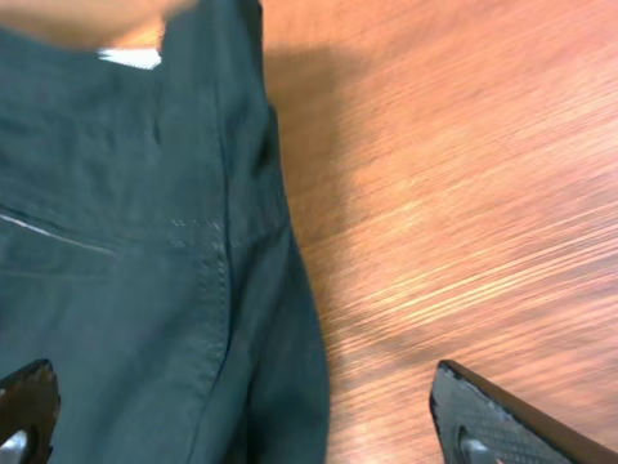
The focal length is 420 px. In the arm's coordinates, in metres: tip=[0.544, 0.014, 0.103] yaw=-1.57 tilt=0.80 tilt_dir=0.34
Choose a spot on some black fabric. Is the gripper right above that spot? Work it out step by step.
Black fabric: pixel (68, 236)
Spot straight below the gripper: (316, 370)
Gap right in the image ~ -0.147 m
Gap up in the image ~ 0.073 m
Image right, in the arm's axes = (cos(yaw), sin(yaw)) = (cos(-1.57), sin(-1.57)) = (0.001, -1.000)
Image up, in the arm's axes = (-sin(yaw), cos(yaw)) = (1.000, 0.001)
Move = gap right * image right + gap up * image up = -0.147 * (0.001, -1.000) + 0.073 * (1.000, 0.001) = (0.073, 0.147) m
Goal = tip + move = (0.544, 0.014) + (0.073, 0.147) = (0.617, 0.161) m
Length of the move = sqrt(0.073**2 + 0.147**2) = 0.164 m
Lined up (within 0.02 m)? 0.164 >= 0.02, so no
